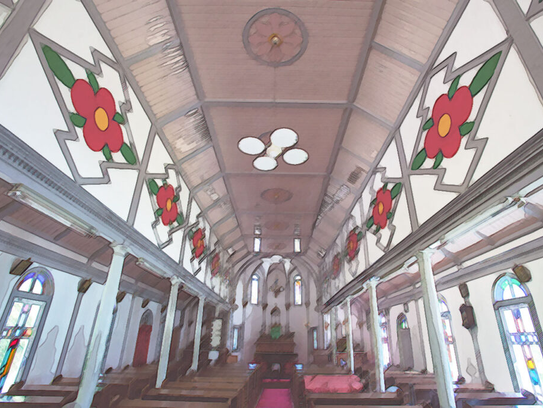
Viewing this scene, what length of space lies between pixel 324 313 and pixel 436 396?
13.3 metres

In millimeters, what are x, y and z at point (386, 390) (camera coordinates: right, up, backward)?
(2990, -4843, -7767)

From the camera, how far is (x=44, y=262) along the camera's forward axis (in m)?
7.53

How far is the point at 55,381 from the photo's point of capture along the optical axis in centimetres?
792

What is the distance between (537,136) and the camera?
318 cm

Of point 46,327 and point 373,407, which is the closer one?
point 373,407

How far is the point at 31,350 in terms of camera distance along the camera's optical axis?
735 centimetres

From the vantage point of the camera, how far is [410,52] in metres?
5.63

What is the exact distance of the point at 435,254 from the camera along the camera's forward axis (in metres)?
8.87

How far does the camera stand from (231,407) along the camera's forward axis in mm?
5639

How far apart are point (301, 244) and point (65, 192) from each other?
13694mm

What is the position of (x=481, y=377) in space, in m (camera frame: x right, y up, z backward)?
(5.34, -4.39, -7.51)

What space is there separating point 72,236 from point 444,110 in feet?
29.3

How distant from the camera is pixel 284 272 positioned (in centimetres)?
2201

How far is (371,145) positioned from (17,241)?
28.3ft

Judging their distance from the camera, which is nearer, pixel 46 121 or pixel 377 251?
pixel 46 121

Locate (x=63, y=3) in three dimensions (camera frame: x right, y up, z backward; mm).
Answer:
(-2903, 2802, -4301)

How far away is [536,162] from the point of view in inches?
129

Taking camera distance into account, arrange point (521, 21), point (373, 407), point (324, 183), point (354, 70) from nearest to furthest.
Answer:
point (521, 21)
point (373, 407)
point (354, 70)
point (324, 183)

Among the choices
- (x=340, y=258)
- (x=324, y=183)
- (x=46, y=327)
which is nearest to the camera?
(x=46, y=327)

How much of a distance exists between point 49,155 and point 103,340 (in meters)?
3.29

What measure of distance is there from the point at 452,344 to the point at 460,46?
826cm

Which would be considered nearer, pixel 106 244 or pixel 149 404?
pixel 149 404
